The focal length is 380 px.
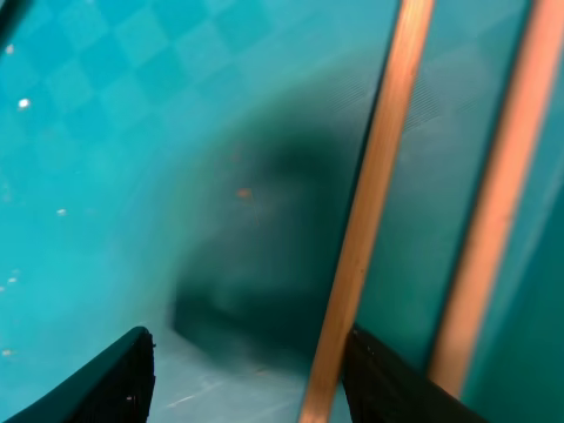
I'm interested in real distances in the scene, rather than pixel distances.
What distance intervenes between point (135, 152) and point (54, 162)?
1.00 inches

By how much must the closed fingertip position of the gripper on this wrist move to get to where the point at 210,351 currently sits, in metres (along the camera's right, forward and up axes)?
(-0.011, 0.009, -0.004)

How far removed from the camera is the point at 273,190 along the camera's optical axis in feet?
0.322

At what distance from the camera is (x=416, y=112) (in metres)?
0.093

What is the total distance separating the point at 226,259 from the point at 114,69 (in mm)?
60

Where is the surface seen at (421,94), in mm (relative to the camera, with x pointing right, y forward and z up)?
(33, 92, 28)

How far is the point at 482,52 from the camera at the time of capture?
0.090m

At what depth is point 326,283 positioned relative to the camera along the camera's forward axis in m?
0.099

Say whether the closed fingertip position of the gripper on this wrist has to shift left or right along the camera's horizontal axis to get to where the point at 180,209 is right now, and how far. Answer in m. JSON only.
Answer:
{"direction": "left", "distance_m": 0.019}

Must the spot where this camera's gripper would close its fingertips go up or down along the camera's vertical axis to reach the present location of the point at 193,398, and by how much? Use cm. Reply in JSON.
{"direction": "down", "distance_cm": 1.9}

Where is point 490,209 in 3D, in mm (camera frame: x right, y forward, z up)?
(48, 92, 0)

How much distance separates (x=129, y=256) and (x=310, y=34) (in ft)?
0.248

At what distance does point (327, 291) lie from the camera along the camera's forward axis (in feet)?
0.325

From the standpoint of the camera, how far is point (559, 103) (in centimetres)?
9.0

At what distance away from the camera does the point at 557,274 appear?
90 millimetres

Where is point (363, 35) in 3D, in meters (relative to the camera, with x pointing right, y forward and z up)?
(0.019, 0.093, 0.042)

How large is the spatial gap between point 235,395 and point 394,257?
57 mm

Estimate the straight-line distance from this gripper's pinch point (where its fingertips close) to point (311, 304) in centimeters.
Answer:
2.0

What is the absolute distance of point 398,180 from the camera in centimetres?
9.5

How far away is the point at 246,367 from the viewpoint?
10.3cm

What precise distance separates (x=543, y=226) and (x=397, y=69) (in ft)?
0.161

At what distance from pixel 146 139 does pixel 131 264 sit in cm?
3.5

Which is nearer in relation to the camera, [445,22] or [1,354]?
[445,22]
